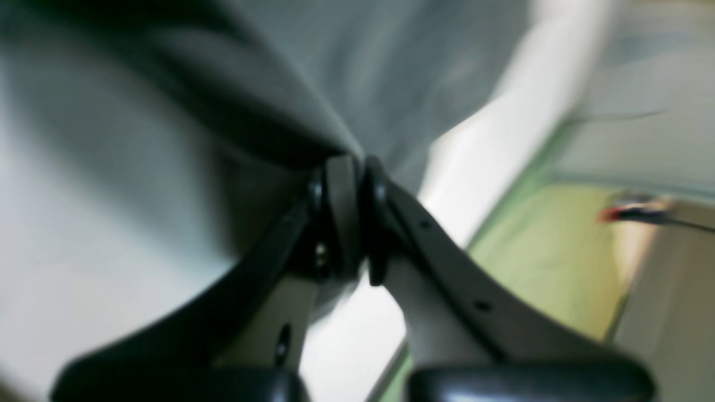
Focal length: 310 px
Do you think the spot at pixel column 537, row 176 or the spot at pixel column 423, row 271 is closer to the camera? the spot at pixel column 423, row 271
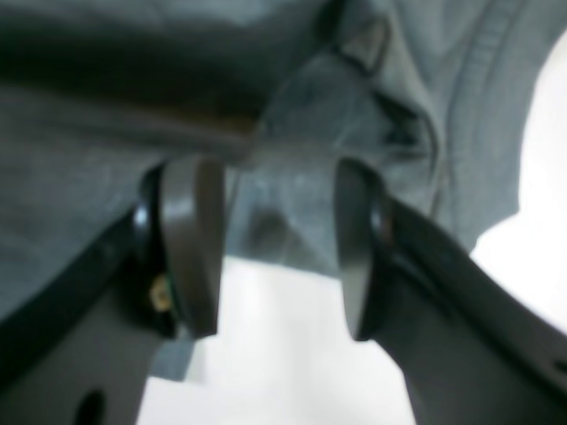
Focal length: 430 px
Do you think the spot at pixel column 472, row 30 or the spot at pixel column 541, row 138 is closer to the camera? the spot at pixel column 472, row 30
